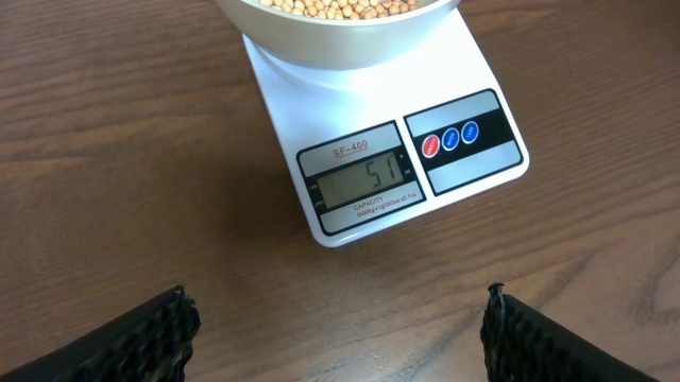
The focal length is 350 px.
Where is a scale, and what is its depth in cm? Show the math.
Pixel: (397, 133)
Endpoints: (281, 145), (491, 70)
Apparent size = √((491 - 281)² + (145 - 70)²) = 223 px
Physical size ≈ 15.1 cm
Distance = focal length × physical size / apparent size = 350 × 15.1 / 223 = 23.7 cm
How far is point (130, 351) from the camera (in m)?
0.070
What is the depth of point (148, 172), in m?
0.225
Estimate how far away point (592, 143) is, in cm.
25.0
